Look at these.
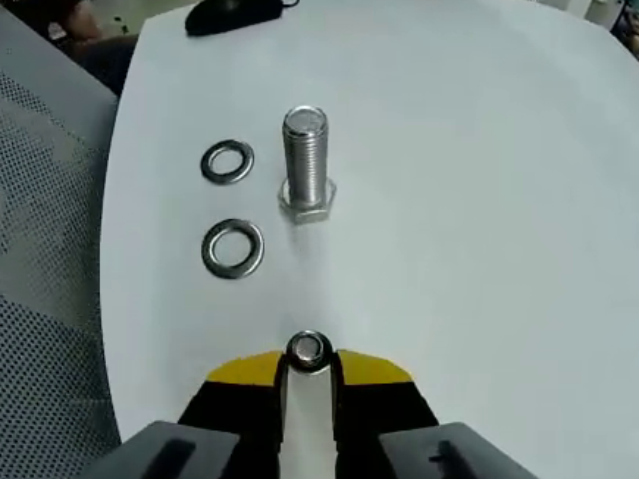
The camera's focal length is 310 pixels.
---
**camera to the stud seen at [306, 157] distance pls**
13.1 cm.

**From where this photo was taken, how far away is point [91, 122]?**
20.9 cm.

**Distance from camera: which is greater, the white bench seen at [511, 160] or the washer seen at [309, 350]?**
The white bench.

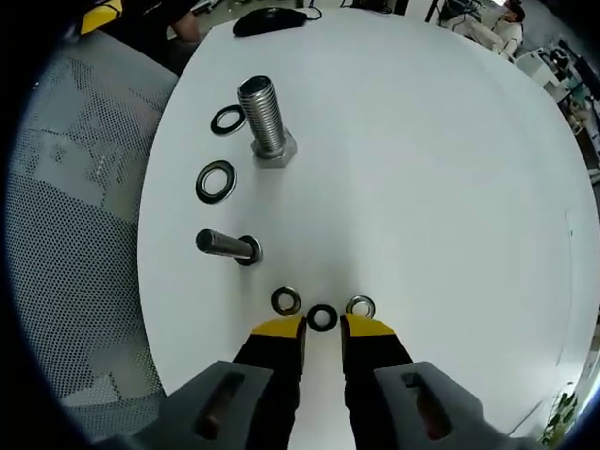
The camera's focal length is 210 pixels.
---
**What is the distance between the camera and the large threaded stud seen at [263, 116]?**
9.7 cm.

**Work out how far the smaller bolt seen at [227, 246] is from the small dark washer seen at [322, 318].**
7.6 cm.

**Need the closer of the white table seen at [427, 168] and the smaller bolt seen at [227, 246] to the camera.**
The smaller bolt.

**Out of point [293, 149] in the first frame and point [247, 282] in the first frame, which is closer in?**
Point [293, 149] in the first frame.

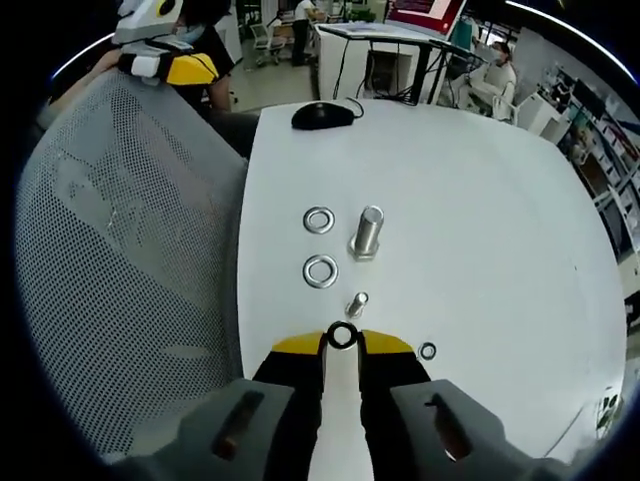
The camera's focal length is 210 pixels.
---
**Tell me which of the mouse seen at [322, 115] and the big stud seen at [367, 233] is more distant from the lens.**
The mouse.

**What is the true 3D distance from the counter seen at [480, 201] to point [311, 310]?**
28.9 cm.

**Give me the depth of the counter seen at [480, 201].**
26.8 cm.

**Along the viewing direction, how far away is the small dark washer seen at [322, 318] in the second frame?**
12.1 cm.

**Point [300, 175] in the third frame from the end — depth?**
14.4 cm.

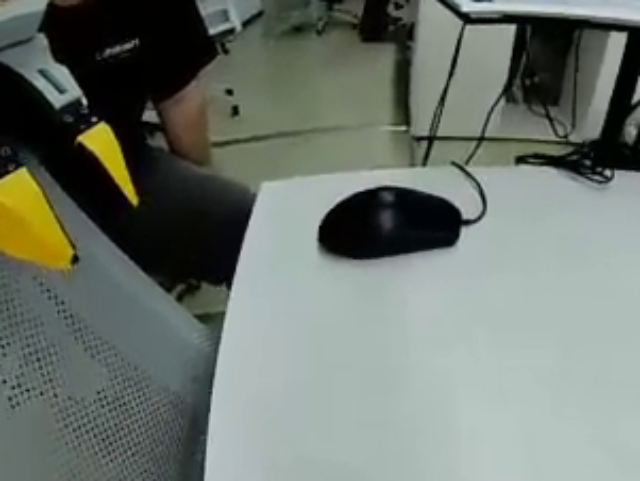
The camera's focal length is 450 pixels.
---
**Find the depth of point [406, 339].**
28.4 cm.

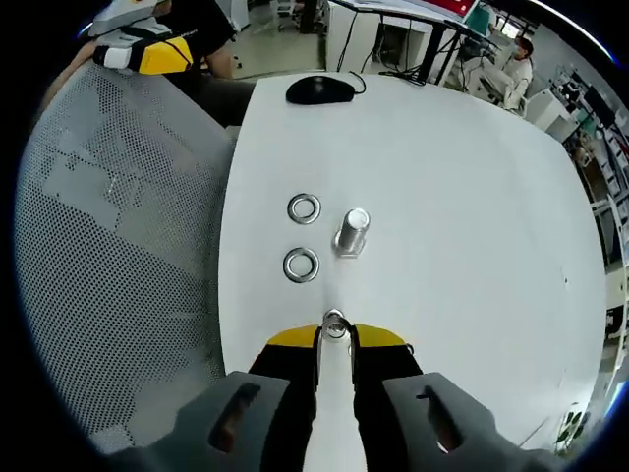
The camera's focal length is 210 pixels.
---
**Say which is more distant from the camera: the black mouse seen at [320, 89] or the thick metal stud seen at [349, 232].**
The black mouse.

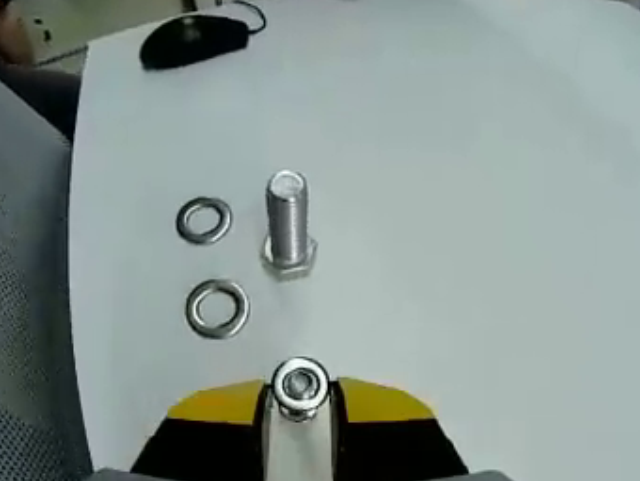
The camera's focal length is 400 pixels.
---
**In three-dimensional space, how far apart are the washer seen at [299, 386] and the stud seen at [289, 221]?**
8.2 cm.

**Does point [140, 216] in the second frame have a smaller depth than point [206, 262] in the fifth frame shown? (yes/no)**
Yes.

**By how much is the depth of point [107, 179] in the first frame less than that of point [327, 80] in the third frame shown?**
133.9 cm.

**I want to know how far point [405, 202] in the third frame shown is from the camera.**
25.9 cm.

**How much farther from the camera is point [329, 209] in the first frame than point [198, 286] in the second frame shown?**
4.4 cm.

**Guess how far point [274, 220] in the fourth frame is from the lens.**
40.8 cm.

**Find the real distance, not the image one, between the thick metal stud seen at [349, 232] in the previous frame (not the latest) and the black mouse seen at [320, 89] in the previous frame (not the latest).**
25.3 cm.

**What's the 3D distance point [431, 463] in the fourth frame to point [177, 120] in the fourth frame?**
83.6 cm.

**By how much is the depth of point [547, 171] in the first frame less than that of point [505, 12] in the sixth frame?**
26.1 cm.

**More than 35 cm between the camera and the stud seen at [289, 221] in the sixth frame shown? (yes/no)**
No.

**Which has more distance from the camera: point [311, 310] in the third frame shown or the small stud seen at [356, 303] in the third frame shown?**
Point [311, 310] in the third frame shown.

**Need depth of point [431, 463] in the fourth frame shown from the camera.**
21.7 cm.

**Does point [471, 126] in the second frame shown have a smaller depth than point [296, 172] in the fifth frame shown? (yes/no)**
Yes.

